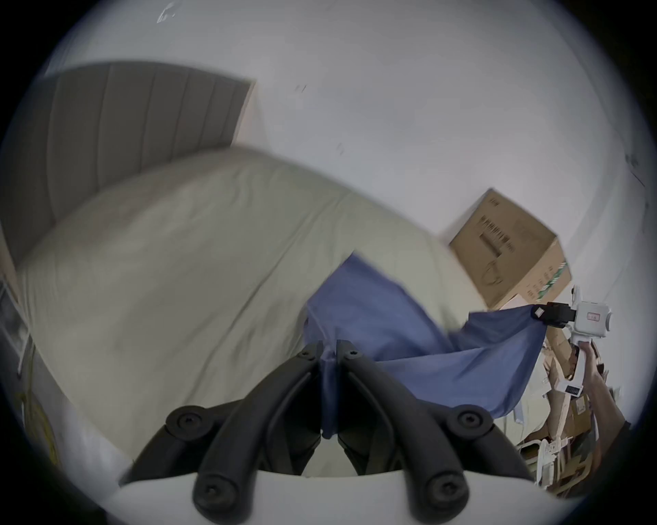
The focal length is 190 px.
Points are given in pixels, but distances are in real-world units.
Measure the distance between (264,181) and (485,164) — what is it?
4.036 feet

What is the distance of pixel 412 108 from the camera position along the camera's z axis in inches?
28.78

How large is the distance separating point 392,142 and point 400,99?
0.249 meters

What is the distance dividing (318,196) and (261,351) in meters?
0.589

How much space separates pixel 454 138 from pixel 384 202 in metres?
0.580

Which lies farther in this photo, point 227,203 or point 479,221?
point 479,221

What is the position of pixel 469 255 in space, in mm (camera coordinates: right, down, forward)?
(837, -44, 963)

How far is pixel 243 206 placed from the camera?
0.445 meters

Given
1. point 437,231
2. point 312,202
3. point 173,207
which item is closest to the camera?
point 173,207

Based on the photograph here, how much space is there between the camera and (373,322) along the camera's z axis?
0.353 m

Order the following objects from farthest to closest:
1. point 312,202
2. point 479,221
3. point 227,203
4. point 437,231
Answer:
point 437,231, point 479,221, point 312,202, point 227,203

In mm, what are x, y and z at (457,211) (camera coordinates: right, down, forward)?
(826, -334, 1048)

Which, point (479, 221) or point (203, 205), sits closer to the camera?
point (203, 205)

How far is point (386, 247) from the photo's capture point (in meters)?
0.623

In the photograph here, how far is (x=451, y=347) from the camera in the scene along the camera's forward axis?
1.212 ft

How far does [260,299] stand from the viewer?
28.9cm

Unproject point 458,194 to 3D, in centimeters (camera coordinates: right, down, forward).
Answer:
(80.0, -42.2, 98.3)

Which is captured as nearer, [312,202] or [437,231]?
[312,202]

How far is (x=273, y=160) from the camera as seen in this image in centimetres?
83.3

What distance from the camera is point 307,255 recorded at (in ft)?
1.366

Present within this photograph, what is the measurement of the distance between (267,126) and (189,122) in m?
0.490

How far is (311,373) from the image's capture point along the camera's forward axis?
0.257ft

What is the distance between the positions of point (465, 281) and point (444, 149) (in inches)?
28.47
